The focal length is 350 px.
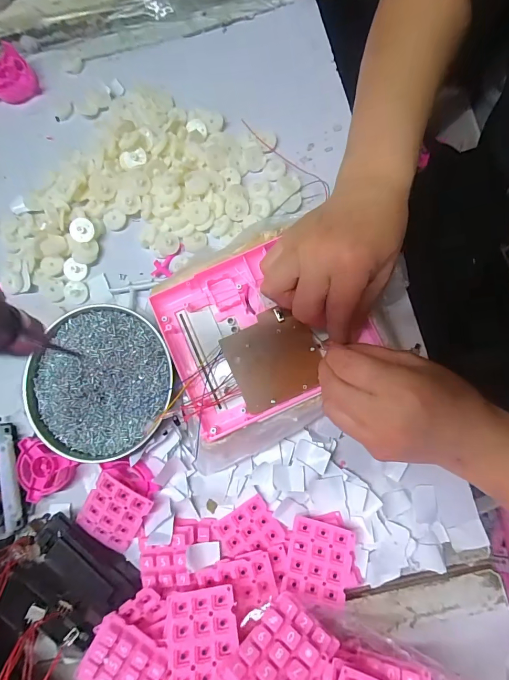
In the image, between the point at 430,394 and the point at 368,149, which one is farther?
the point at 368,149

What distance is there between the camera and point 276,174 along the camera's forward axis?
354 mm

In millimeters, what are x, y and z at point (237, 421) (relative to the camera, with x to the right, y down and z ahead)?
(-14, 67, 290)

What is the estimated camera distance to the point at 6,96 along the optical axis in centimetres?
38.3

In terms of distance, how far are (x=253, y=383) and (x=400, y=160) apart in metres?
0.20

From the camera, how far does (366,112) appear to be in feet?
0.93

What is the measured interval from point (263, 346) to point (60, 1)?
441 mm

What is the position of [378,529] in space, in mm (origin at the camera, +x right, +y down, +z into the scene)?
(105, 161, 301)

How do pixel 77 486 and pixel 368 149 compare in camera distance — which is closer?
pixel 368 149

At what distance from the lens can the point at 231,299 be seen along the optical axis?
1.015 feet

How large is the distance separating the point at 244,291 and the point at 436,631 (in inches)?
12.29

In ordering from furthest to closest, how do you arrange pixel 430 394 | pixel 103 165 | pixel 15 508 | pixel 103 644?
pixel 103 165 → pixel 15 508 → pixel 103 644 → pixel 430 394

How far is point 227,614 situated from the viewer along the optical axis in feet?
0.86

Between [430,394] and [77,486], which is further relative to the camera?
[77,486]

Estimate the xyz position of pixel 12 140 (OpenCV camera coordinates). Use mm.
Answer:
(-263, -216, 384)

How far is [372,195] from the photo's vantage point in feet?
0.83

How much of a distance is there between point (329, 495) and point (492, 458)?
0.13m

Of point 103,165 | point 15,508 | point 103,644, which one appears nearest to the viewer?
point 103,644

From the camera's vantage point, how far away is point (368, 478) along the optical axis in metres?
0.31

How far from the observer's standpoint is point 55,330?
12.99 inches

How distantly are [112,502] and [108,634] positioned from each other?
0.09 meters

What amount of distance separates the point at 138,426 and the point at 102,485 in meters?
0.05

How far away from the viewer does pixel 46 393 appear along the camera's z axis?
1.053 feet
